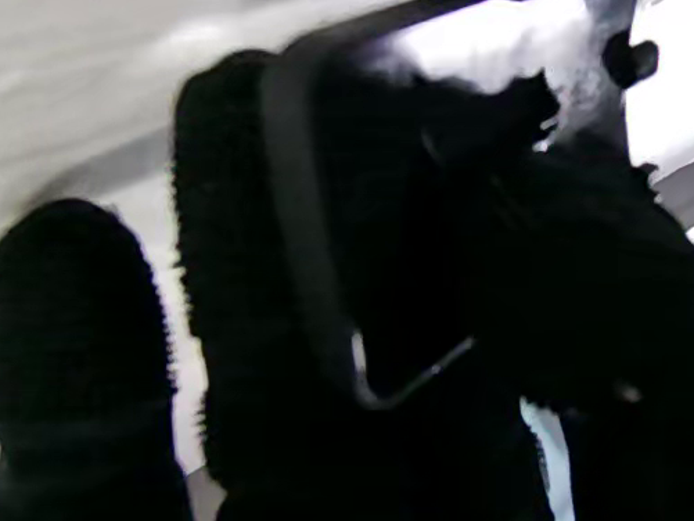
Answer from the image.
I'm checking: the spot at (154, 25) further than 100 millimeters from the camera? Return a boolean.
False
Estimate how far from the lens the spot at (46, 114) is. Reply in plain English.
Looking through the camera, the spot at (46, 114) is about 7.8 centimeters away.
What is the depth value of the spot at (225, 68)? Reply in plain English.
Measured from the camera, the spot at (225, 68) is 7.9 centimeters away.
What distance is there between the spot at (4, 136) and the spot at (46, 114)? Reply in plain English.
Straight-line distance, the spot at (4, 136) to the spot at (46, 114): 0.4 centimeters.
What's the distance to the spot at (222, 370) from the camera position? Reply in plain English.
The z-distance from the camera to the spot at (222, 370) is 7.8 centimeters.
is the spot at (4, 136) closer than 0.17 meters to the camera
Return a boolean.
True
